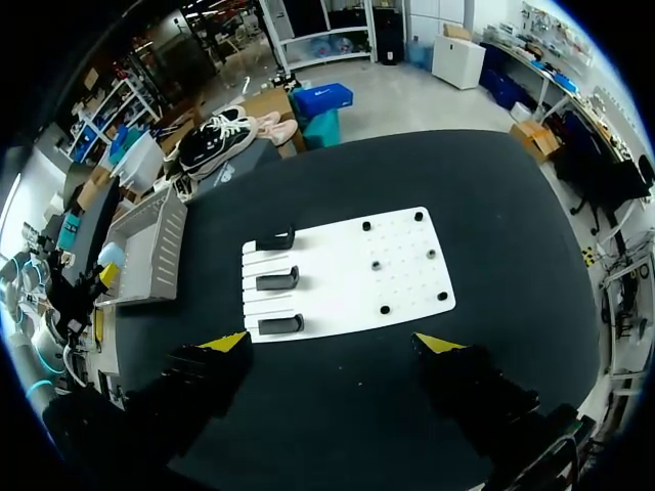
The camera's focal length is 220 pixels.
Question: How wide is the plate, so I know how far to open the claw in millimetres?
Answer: 158 mm.

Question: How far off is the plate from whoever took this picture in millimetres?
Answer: 293 mm.

